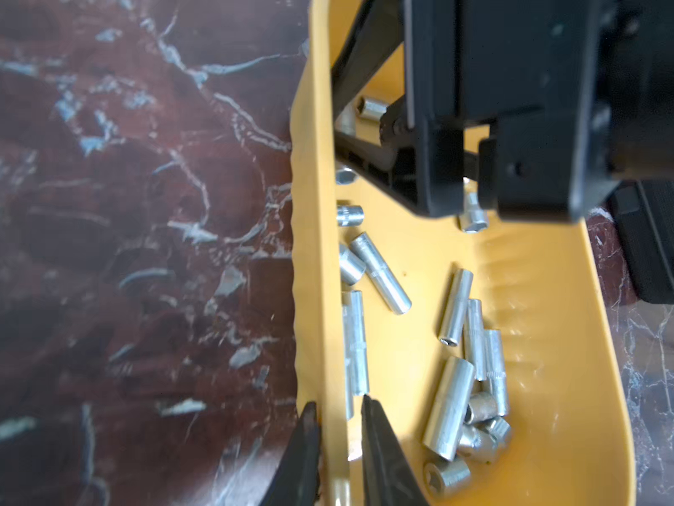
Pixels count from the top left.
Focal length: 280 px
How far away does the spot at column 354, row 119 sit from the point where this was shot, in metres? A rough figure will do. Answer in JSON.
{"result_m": 0.17}
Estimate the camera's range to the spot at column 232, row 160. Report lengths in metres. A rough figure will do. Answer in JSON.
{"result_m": 0.14}
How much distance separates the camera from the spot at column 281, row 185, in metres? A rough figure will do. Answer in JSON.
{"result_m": 0.15}
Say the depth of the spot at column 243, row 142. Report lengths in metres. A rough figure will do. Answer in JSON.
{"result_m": 0.15}
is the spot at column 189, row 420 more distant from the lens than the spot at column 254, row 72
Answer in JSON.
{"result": false}
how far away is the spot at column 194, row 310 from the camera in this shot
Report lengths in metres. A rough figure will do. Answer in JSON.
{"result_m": 0.12}
